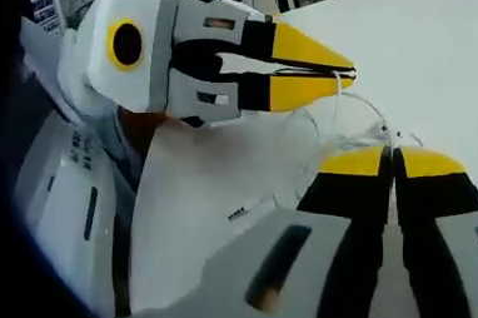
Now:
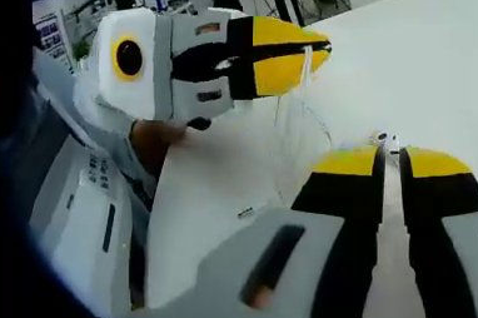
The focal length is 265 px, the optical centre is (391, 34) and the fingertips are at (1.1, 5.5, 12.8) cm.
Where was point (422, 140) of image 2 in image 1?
[418, 137]
